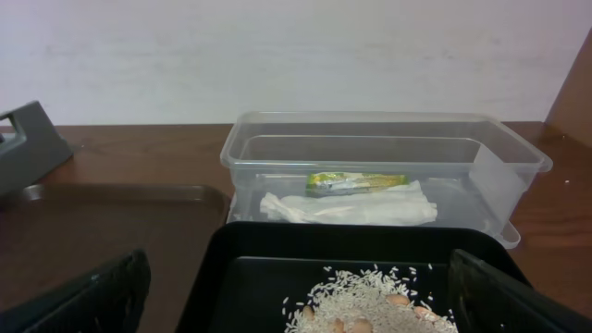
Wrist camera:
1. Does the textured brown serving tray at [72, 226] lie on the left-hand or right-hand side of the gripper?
left
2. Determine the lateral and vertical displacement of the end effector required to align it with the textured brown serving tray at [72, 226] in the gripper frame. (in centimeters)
26.1 cm left / 14.0 cm down
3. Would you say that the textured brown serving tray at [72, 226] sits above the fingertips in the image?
yes
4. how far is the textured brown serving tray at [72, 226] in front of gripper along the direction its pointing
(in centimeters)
21.5 cm
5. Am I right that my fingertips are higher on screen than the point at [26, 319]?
yes
